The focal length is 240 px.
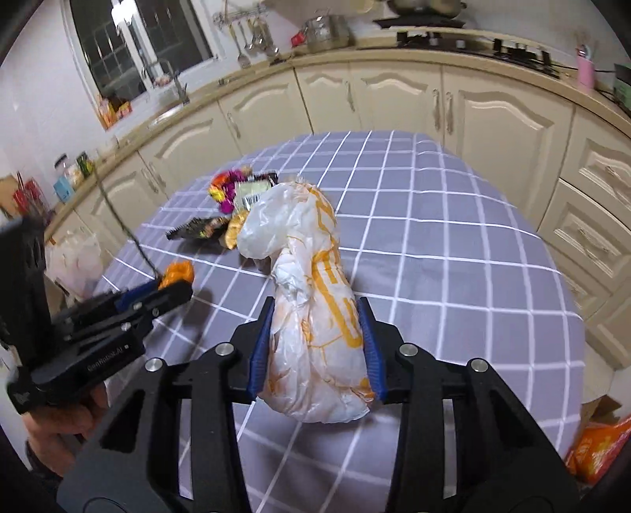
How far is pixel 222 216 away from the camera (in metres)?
0.276

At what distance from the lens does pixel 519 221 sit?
0.532 ft

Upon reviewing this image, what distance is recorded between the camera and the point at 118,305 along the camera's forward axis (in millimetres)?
140

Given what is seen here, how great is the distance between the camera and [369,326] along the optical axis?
0.308ft

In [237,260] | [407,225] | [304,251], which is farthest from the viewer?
[237,260]

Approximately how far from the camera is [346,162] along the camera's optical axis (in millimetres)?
281

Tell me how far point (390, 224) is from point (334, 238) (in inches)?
3.69

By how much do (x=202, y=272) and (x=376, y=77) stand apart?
0.868m

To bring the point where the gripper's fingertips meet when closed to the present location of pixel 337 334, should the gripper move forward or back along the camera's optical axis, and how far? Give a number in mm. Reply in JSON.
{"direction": "back", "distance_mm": 37}

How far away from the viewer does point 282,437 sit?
0.356ft

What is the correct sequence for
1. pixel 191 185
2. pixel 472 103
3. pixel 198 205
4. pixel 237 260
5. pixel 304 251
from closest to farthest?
pixel 304 251, pixel 237 260, pixel 198 205, pixel 191 185, pixel 472 103

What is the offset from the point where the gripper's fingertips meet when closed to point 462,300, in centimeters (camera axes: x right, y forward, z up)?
(9.4, 0.7, -0.1)

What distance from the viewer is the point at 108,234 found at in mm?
852

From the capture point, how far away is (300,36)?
1199 mm

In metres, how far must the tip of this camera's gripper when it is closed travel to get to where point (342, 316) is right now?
0.034

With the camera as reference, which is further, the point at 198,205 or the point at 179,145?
the point at 179,145

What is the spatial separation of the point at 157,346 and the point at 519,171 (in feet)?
2.812

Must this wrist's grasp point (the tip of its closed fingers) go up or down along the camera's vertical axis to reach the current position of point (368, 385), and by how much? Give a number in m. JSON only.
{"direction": "down", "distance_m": 0.025}

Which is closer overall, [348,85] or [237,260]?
[237,260]

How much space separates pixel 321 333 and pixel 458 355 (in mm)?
90

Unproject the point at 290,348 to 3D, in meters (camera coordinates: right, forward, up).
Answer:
(-0.011, 0.089, -0.041)

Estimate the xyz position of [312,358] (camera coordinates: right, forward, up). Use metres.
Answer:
(-0.002, 0.088, -0.044)

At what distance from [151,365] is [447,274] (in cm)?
17.6

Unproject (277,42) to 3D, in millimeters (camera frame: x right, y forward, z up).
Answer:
(-294, 1307, 1477)

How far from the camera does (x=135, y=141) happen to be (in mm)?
768

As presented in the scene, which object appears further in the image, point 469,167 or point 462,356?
point 469,167
